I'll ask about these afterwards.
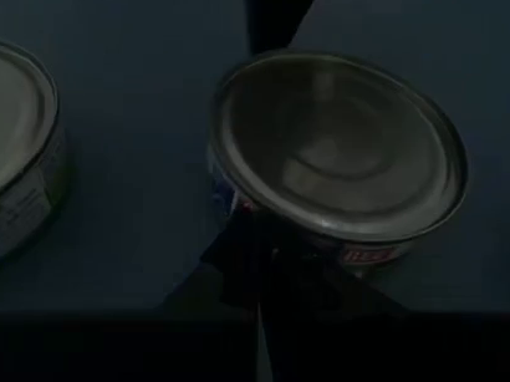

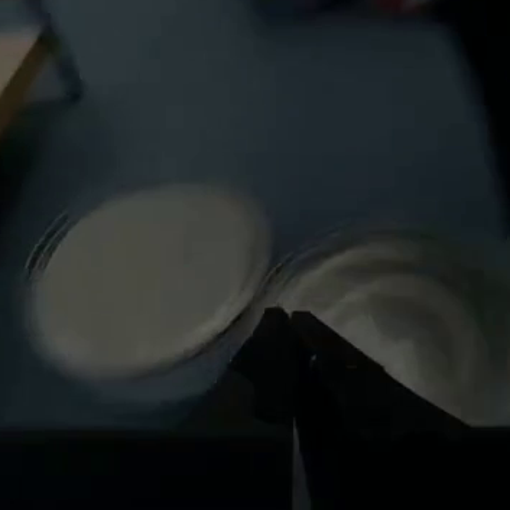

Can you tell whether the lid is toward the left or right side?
left
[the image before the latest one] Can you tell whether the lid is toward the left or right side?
right
